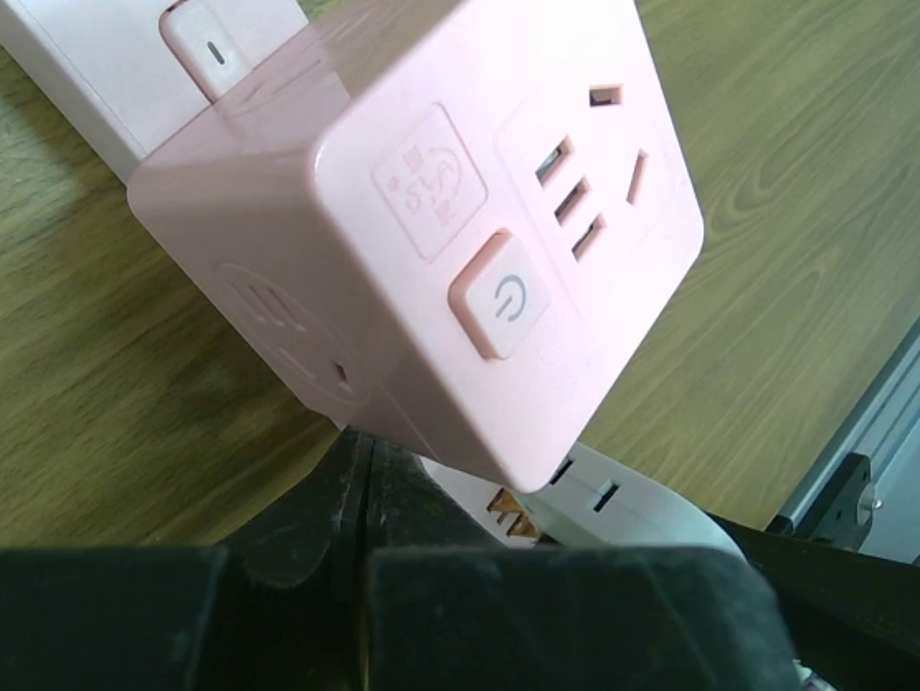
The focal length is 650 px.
* **distance from fingertips to the pink power strip at <423, 189>:** 0.080 metres.
